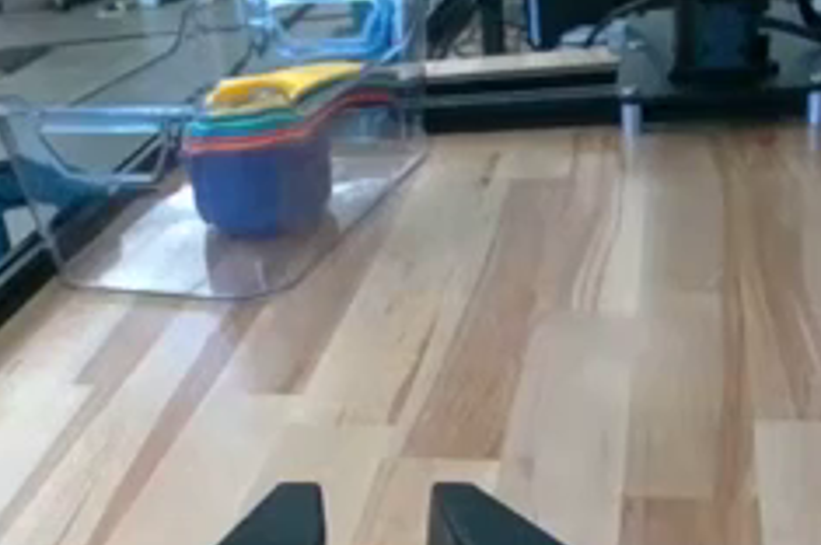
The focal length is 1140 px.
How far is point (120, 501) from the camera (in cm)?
43.4
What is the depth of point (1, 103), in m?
0.603
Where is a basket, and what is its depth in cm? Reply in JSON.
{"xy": [200, 193], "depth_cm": 57.1}
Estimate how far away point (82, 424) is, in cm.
49.1
